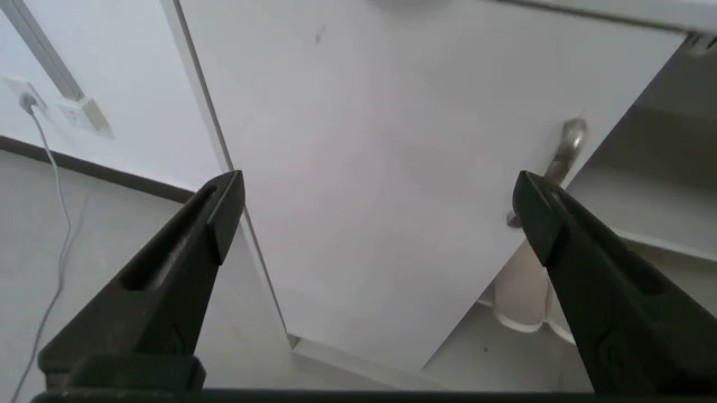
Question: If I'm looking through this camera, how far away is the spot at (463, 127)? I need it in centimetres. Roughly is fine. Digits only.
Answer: 23

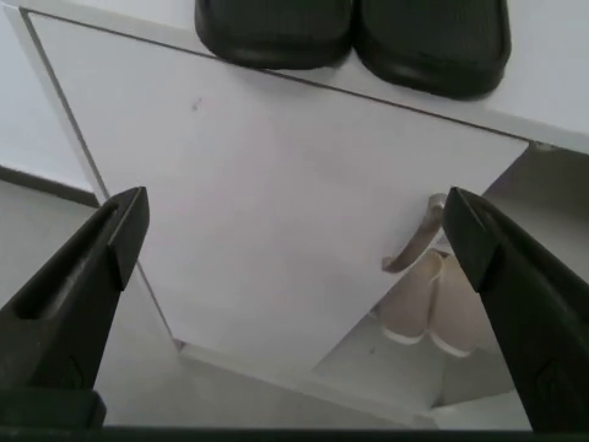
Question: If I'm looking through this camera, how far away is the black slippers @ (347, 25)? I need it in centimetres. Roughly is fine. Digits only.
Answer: 18

